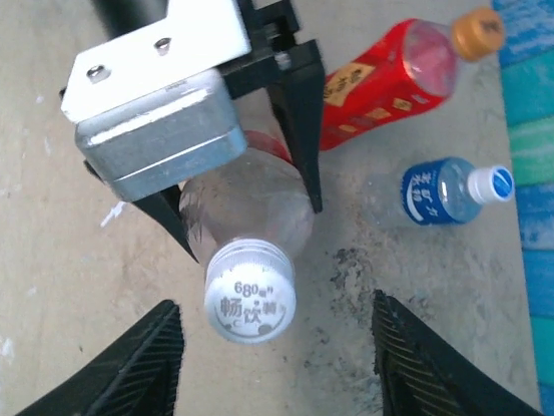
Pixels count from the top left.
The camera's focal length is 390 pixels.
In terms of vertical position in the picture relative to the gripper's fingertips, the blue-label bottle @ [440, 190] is further up.
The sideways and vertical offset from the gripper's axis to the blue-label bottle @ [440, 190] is 14 cm to the right and 9 cm down.
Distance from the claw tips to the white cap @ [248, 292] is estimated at 3 cm.
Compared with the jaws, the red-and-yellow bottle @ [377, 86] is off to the right.
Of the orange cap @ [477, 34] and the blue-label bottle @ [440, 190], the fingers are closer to the orange cap.
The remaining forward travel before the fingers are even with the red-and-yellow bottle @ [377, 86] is 23 cm.
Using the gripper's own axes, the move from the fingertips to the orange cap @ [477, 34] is 12 cm to the right, 4 cm up and 19 cm forward.
